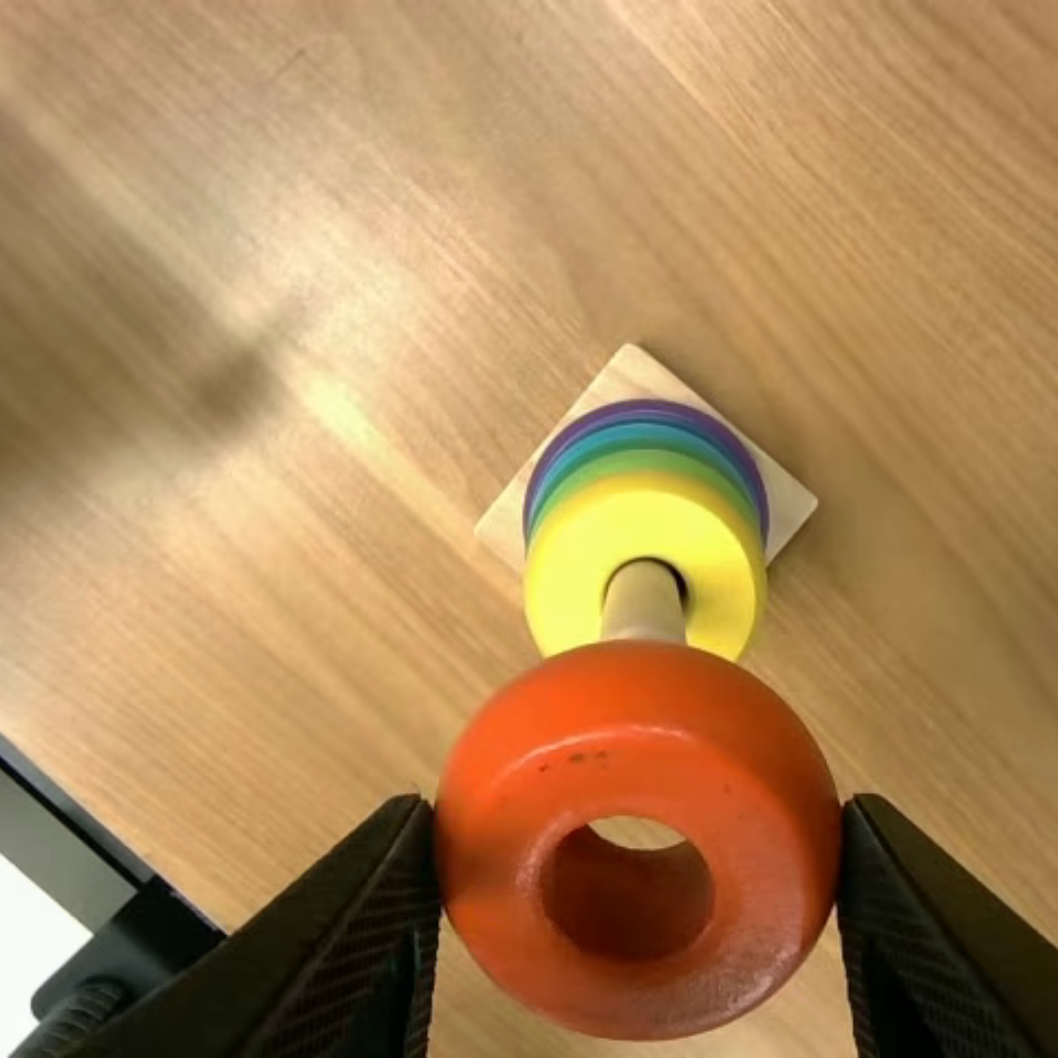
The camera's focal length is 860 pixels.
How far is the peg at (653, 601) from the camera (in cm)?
15.2
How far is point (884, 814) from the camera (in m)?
0.085
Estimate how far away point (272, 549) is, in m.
0.307
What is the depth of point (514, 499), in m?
0.282
